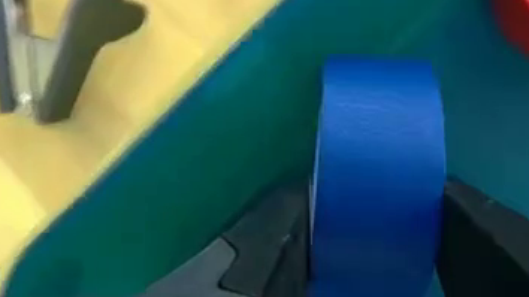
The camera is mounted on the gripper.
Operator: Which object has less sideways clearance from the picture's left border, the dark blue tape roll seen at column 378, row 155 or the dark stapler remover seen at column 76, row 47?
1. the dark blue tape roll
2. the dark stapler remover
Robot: 2
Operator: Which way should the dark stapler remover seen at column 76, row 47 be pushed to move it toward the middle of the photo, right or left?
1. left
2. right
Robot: 2
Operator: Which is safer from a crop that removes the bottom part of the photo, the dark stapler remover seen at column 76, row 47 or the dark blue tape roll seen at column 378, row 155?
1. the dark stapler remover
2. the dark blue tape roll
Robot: 1
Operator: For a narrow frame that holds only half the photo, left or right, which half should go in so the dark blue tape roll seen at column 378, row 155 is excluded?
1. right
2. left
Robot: 2
